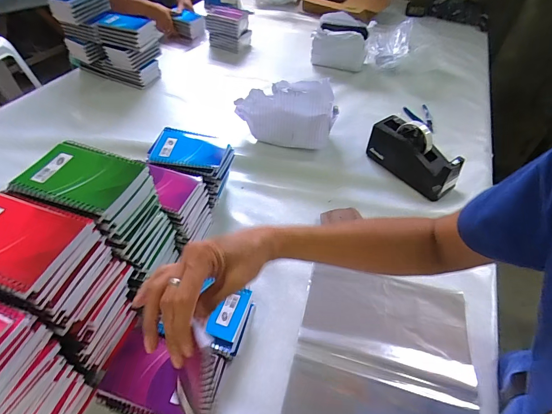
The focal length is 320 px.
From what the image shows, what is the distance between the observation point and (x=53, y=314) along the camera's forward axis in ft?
1.104

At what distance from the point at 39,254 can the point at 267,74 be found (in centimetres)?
103.4

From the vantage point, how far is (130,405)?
42.8 cm

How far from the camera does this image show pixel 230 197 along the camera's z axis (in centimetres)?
71.1

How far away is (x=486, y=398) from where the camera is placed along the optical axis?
1.543 ft

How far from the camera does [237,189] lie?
0.727 meters

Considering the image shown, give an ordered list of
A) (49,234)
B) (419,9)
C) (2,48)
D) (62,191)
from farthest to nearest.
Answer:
(2,48) > (419,9) > (62,191) > (49,234)

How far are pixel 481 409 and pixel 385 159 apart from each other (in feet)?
1.590

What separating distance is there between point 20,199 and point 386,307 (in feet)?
1.769

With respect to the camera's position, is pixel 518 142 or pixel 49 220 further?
pixel 518 142

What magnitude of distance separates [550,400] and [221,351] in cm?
36.1

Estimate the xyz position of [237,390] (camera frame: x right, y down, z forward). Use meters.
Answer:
(-0.052, 0.250, 0.468)

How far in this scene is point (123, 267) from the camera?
1.431 ft

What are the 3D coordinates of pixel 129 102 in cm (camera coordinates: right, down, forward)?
(-43.7, -31.4, 94.0)

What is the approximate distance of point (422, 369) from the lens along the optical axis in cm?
50.4

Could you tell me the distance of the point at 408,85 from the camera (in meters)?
1.031

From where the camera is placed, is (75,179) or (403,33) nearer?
(75,179)

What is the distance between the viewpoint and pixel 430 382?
1.604 feet

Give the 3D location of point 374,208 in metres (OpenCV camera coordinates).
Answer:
(0.212, 0.001, 0.699)

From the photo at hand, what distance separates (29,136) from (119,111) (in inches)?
9.11

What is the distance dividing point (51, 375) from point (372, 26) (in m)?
1.173

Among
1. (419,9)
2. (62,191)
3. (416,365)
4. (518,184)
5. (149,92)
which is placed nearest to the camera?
(518,184)
